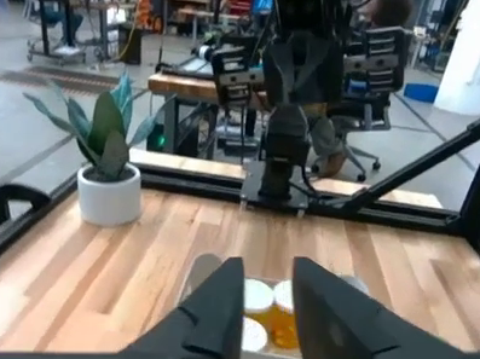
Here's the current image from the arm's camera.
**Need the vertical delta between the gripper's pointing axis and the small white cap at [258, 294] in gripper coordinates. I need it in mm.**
Estimate: 172 mm down.

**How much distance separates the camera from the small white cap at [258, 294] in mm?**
Roughly 415 mm.

